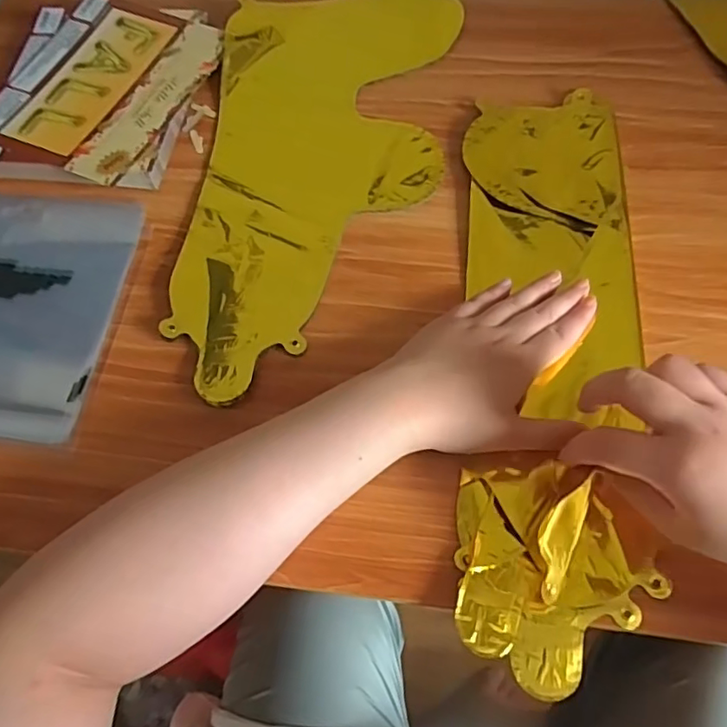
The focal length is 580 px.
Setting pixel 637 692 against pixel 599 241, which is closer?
pixel 599 241

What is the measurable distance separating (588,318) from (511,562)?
173 mm

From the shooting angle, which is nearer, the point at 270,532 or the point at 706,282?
the point at 270,532

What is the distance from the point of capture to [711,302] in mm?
404

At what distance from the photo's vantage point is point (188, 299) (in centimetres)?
42.2

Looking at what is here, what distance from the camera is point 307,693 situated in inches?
18.87

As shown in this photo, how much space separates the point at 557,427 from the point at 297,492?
16.0cm

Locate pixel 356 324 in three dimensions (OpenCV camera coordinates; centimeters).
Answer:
(-0.5, -2.9, 42.2)

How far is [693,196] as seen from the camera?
441 mm

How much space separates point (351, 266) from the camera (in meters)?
0.435

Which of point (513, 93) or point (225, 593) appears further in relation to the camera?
point (513, 93)

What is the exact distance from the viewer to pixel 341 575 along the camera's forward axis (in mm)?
345

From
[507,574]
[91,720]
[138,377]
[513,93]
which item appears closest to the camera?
[91,720]

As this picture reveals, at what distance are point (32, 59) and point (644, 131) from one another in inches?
20.90

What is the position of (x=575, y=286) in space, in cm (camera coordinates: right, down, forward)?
(15.1, -5.5, 40.6)

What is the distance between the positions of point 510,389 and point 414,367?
2.44 inches

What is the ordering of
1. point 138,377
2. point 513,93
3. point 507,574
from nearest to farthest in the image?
point 507,574 → point 138,377 → point 513,93

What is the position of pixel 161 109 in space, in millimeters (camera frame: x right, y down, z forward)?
(-170, -214, 495)

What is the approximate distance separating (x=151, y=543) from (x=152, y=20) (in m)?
0.472

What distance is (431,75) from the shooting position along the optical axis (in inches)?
20.22

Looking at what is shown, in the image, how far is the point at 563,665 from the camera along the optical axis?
317 mm

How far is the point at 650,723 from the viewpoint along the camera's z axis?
0.502 metres

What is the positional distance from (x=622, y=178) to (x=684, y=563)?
0.287 metres
